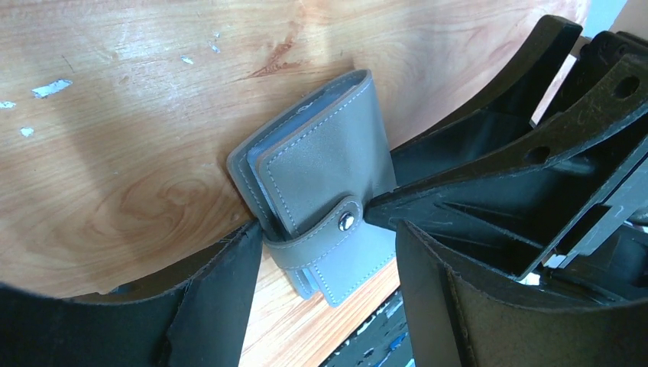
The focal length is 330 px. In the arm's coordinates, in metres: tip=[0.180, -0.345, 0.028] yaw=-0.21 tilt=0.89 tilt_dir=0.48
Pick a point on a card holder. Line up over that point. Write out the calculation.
Card holder: pixel (328, 160)
Where the gripper would land: (326, 225)
Offset right in the image: about 0.003 m
Offset up in the image: about 0.028 m
Image right, in the arm's axes = (cos(yaw), sin(yaw)) = (cos(-0.21), sin(-0.21)) = (0.978, -0.208)
Image up, in the arm's axes = (-sin(yaw), cos(yaw)) = (0.208, 0.978)
Move = offset right * image right + offset up * image up = 0.003 * (0.978, -0.208) + 0.028 * (0.208, 0.978) = (0.009, 0.027) m
New position = tip + move = (0.180, -0.345) + (0.009, 0.027) = (0.189, -0.318) m
Distance to move = sqrt(0.009^2 + 0.027^2) = 0.028 m
Lined up before the move (within 0.02 m)? 0.028 >= 0.02, so no
